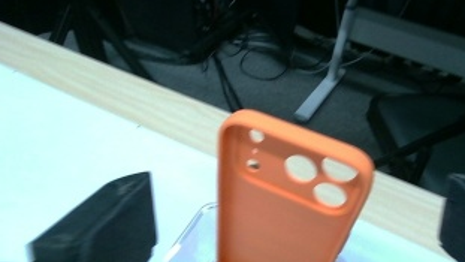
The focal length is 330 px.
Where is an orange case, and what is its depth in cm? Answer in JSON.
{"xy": [286, 222], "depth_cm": 18.4}
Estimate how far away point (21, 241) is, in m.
0.259
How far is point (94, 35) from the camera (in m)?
1.420
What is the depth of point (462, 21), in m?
1.412
